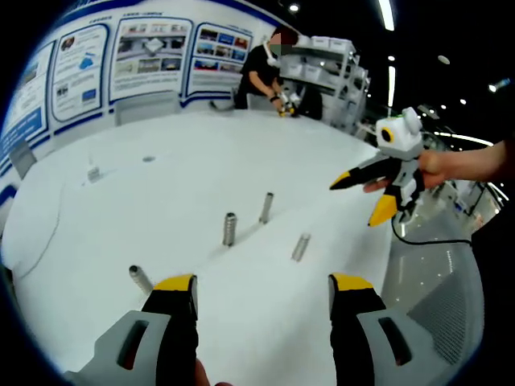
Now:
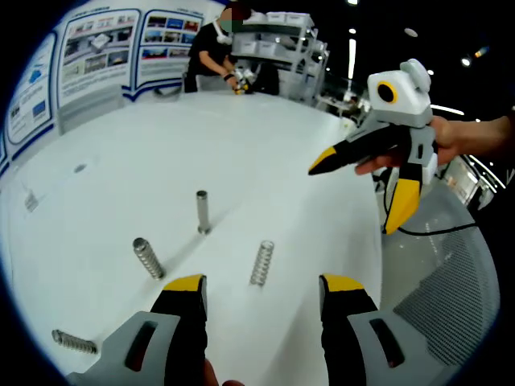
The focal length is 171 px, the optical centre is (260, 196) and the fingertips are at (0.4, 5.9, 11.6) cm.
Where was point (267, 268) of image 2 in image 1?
[303, 251]
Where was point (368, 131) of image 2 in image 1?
[375, 161]
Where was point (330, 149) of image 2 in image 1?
[346, 172]
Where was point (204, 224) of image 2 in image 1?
[264, 217]
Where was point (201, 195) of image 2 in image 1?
[270, 196]
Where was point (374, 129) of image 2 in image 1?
[379, 159]
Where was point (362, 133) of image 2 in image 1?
[370, 162]
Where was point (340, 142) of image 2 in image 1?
[354, 168]
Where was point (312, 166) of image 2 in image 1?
[333, 184]
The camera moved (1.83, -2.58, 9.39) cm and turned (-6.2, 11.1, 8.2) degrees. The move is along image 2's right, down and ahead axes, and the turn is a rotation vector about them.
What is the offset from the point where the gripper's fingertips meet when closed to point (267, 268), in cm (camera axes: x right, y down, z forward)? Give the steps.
Match in image 1: (303, 251)
Lens distortion: small
Corrected for the turn = (303, 251) rotated by (6.2, -11.1, -8.2) degrees = (274, 226)
Shift in y = 226 - 268 = -42 px
Pixels from centre = 226 - 196 = 30 px
Depth = (focal length * move down - pixels from centre * move ahead) / shift = (171 * (-2.58) - 30 * 9.39) / (-42) = (-441.18 - 281.7) / (-42) = -722.88 / (-42) = 17.2 cm
Right of the camera ~ 0.7 cm
Down from the camera ~ 7.7 cm
From the fingertips = (right, down, depth) - fingertips = (0.7, 7.7, 17.2) - (0.4, 5.9, 11.6) = (0.3, 1.8, 5.6) cm
Would closing now pinch that exact spot? no
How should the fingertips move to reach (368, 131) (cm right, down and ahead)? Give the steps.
Match in image 1: (375, 161)
Lens distortion: too large to triangulate
Estimated depth ~ 17.2 cm
Right of the camera ~ 13.6 cm
Down from the camera ~ -8.2 cm
From the fingertips = (right, down, depth) - fingertips = (13.6, -8.2, 17.2) - (0.4, 5.9, 11.6) = (13.2, -14.1, 5.6) cm
Would closing now pinch that exact spot? no
